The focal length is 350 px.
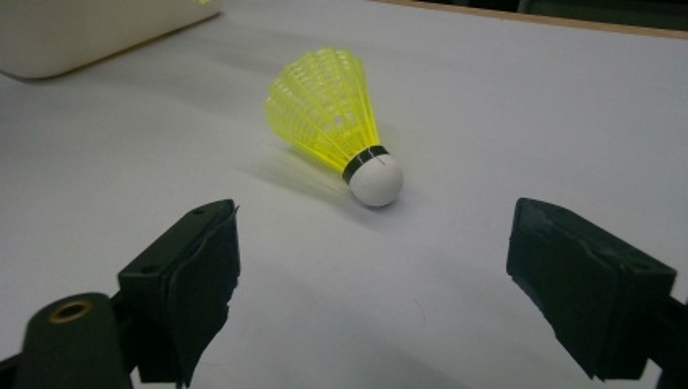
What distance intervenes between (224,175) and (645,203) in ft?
0.730

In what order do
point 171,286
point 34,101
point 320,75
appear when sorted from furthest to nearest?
point 34,101 > point 320,75 > point 171,286

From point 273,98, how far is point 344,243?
86 mm

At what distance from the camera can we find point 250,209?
183mm

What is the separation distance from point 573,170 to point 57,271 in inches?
10.43

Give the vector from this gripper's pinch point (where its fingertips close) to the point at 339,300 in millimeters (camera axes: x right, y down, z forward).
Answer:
(-10, 37, 30)

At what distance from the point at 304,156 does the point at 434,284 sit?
11.0 cm

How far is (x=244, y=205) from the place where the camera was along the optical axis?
18.6 centimetres

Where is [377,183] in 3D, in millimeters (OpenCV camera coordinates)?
(16, -5, 167)

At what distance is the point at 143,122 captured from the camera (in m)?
0.253

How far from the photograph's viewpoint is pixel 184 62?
33.1 cm

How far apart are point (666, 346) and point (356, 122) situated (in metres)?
0.139

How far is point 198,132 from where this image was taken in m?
0.241

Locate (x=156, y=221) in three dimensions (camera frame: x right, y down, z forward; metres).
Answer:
(-0.095, 0.014, 0.179)

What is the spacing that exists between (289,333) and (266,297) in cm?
1.9

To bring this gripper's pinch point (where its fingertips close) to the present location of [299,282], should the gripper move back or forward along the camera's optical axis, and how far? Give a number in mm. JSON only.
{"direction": "forward", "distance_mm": 38}

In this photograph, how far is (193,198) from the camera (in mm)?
191

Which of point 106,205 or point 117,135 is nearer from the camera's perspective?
point 106,205

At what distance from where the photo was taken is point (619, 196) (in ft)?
0.590

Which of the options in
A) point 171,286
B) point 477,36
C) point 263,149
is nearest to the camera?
point 171,286

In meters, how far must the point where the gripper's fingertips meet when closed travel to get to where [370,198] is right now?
0.059

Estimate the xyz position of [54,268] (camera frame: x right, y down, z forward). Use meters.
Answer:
(-0.132, 0.034, 0.160)

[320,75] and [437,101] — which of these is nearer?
[320,75]

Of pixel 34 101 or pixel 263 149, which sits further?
pixel 34 101

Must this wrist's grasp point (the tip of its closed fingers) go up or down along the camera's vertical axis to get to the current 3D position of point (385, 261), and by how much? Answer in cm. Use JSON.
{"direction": "down", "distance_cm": 2.3}

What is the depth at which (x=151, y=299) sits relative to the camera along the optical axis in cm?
6.1

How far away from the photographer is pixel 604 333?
6.7 centimetres
